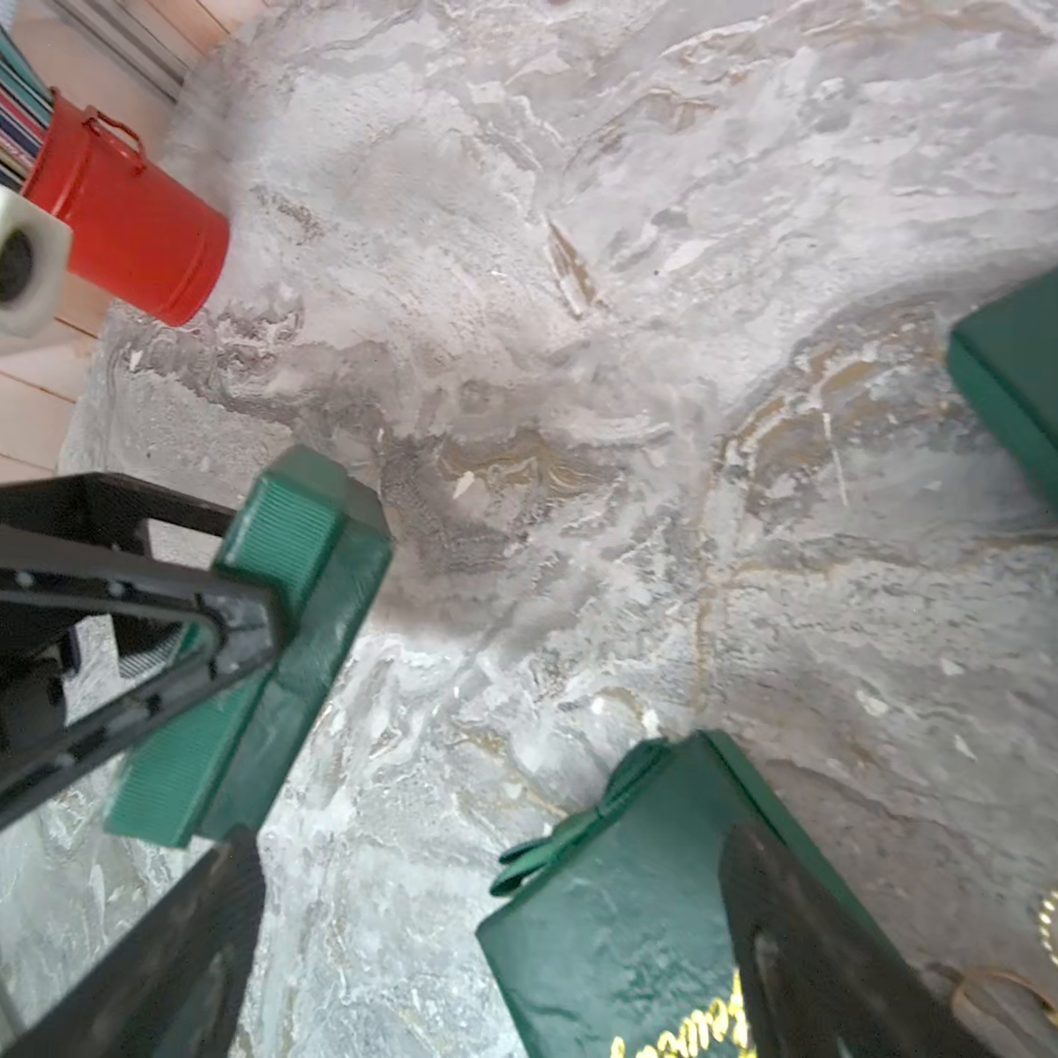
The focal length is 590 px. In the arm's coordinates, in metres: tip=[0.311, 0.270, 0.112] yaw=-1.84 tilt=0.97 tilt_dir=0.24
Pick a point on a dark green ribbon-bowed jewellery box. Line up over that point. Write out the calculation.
Dark green ribbon-bowed jewellery box: pixel (603, 915)
Where the gripper would land: (650, 823)
Offset right in the picture ≈ -0.013 m
Offset up in the picture ≈ -0.020 m
Picture right, in the arm's axes = (cos(yaw), sin(yaw)) = (cos(-1.84), sin(-1.84)) = (-0.266, -0.964)
Picture up, in the arm's axes = (-sin(yaw), cos(yaw)) = (0.964, -0.266)
Move = offset right × picture right + offset up × picture up = -0.013 × (-0.266, -0.964) + (-0.020) × (0.964, -0.266) = (-0.016, 0.018) m
New position = tip + move = (0.311, 0.270) + (-0.016, 0.018) = (0.295, 0.288) m
Length of the move = √((-0.016)² + 0.018²) = 0.024 m
Lined up before the move (within 0.02 m)? 0.024 ≥ 0.02, so no
